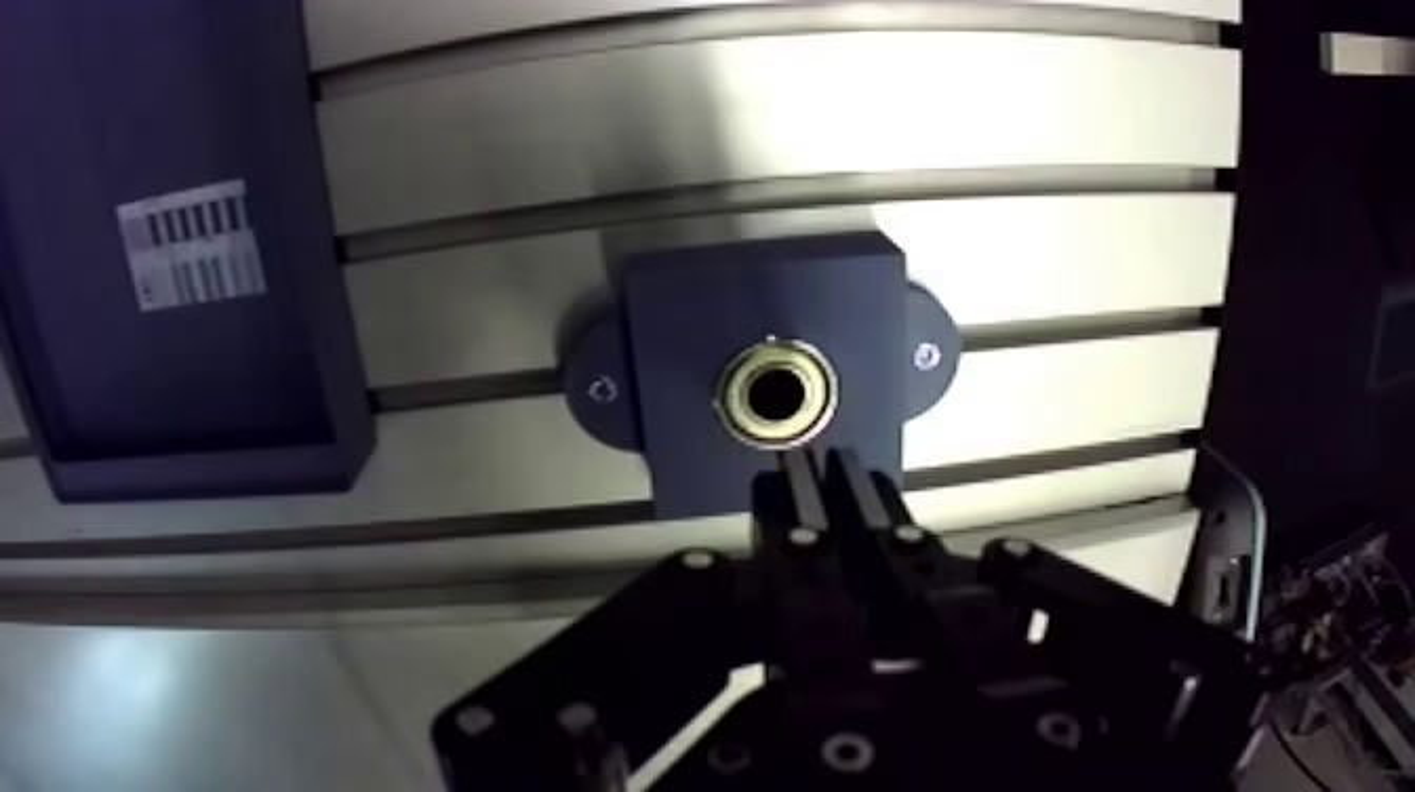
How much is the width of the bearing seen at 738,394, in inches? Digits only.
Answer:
1.3
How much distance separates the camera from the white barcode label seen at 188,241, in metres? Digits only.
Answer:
0.210
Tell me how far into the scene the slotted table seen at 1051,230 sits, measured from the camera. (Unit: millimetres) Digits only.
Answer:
227
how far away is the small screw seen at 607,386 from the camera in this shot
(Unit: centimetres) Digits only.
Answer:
23.6
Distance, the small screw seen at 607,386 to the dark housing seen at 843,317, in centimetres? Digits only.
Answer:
7.1
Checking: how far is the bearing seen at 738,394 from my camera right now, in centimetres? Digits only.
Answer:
22.0
